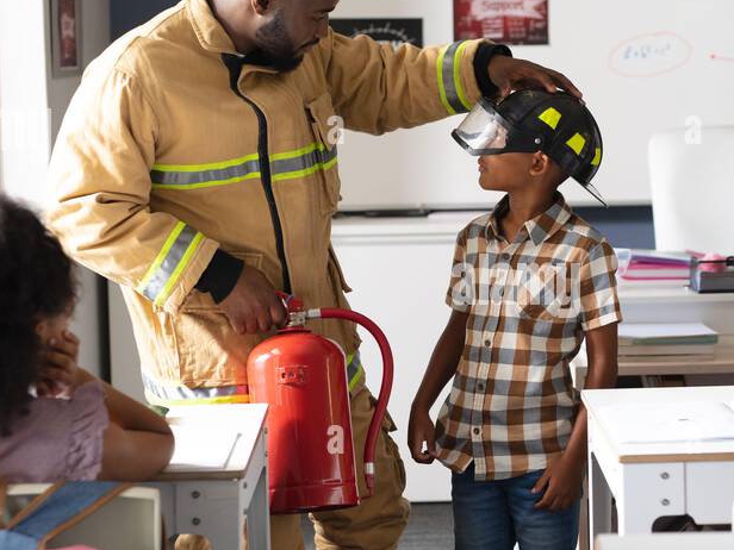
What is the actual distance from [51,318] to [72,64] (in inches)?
108

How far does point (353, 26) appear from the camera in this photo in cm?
528

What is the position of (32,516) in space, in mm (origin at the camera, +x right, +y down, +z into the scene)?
(-412, 299, 2097)

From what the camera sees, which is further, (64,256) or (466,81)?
(466,81)

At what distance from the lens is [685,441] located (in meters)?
2.53

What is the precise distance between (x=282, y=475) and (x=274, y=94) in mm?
679

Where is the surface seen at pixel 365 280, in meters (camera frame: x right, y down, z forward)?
(0.00, 0.02, 4.96)

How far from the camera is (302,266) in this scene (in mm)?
3033

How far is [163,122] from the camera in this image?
2.91m

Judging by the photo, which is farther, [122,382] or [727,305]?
[122,382]

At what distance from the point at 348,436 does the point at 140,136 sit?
62 centimetres

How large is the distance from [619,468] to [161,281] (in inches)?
33.3

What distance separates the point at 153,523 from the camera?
212cm

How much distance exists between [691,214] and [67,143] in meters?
2.16

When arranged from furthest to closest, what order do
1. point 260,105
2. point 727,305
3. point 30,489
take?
point 727,305 → point 260,105 → point 30,489

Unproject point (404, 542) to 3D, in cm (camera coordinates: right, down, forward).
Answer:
(10, 75, 467)

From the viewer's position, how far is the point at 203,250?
283 centimetres

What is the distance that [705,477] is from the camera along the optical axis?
2472mm

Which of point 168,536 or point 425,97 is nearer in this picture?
point 168,536

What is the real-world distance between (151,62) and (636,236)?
9.21 ft

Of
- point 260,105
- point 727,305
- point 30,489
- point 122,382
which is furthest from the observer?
point 122,382

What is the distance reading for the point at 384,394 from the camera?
112 inches

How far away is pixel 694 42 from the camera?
5.26m
